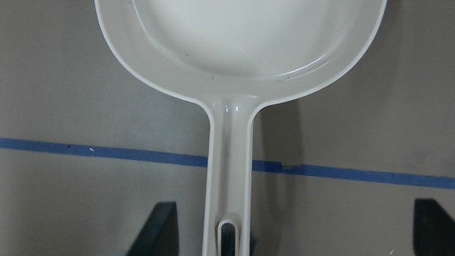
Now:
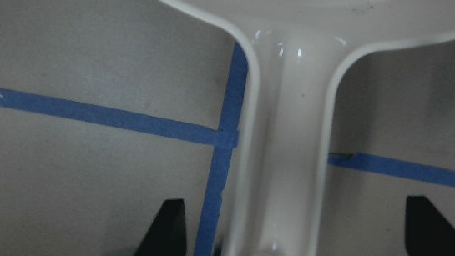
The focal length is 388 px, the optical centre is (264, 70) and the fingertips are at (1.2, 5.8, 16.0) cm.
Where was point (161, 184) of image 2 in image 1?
[186, 196]
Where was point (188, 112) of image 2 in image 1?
[197, 149]
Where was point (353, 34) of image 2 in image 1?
[264, 96]
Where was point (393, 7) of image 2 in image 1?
[298, 76]
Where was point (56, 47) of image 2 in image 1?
[120, 119]
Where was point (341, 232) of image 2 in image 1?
[300, 217]
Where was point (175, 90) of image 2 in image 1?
[188, 137]
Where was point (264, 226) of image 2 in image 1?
[228, 202]
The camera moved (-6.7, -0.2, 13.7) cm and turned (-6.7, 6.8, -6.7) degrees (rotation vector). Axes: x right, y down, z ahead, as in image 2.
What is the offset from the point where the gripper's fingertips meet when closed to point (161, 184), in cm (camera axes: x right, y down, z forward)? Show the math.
Match in image 1: (186, 196)
Lens distortion: small
Without the rotation = (186, 196) rotated by (6.7, -6.8, 6.7) degrees = (128, 138)
Disparity in y = 138 − 184 = -46 px
Pixels from centre = 138 − 70 = 68 px
Depth = (focal length × move down − pixels from centre × move ahead) / disparity = (388 × (-0.2) − 68 × 13.7) / (-46) = (-77.6 − 931.6) / (-46) = -1009.2 / (-46) = 21.9 cm
Right of the camera = (x − centre x) × depth / focal length = (161 − 264) × 21.9 / 388 = -5.8 cm
Down from the camera = (y − centre y) × depth / focal length = (184 − 70) × 21.9 / 388 = 6.4 cm
Offset = (right, down, depth) − fingertips = (-5.8, 6.4, 21.9) − (1.2, 5.8, 16.0) = (-7.0, 0.6, 5.9) cm
Would closing now pinch that exact spot? no
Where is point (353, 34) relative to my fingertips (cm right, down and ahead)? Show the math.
Match in image 1: (264, 96)
Lens distortion: small
Without the rotation = (264, 96) rotated by (6.7, -6.8, 6.7) degrees = (217, 48)
Disparity in x = 217 − 353 = -136 px
Pixels from centre = 217 − 264 = -47 px
Depth = (focal length × move right − pixels from centre × move ahead) / disparity = (388 × (-6.7) − (-47) × 13.7) / (-136) = (-2599.6 − (-643.9)) / (-136) = -1955.7 / (-136) = 14.4 cm
Right of the camera = (x − centre x) × depth / focal length = (353 − 264) × 14.4 / 388 = 3.3 cm
Down from the camera = (y − centre y) × depth / focal length = (34 − 70) × 14.4 / 388 = -1.3 cm
Offset = (right, down, depth) − fingertips = (3.3, -1.3, 14.4) − (1.2, 5.8, 16.0) = (2.1, -7.1, -1.6) cm
Would closing now pinch that exact spot? no
